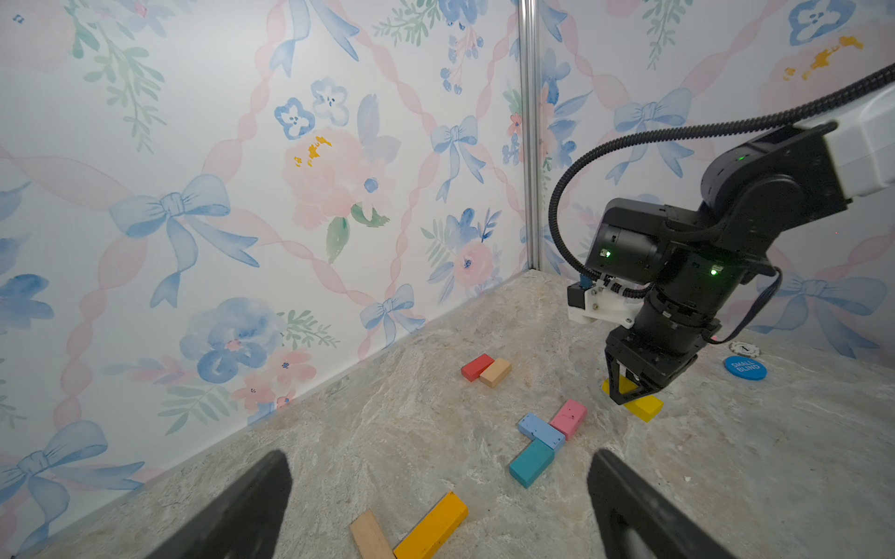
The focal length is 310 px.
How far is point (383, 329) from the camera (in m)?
0.73
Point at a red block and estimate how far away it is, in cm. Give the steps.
Location: (570, 418)
Edge pixels: (559, 431), (581, 404)
Size in the image = sqrt((581 - 559)^2 + (431 - 404)^2) = 35 px
Physical size: about 5.4 cm
Depth = focal length * physical size / size in the image = 310 * 5.4 / 35 = 47.8 cm
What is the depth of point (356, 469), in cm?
45.7
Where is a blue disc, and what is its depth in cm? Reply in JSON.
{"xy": [744, 367], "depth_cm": 50.0}
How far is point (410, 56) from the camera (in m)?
0.64
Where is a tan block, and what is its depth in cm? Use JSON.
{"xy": [499, 369], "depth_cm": 57.4}
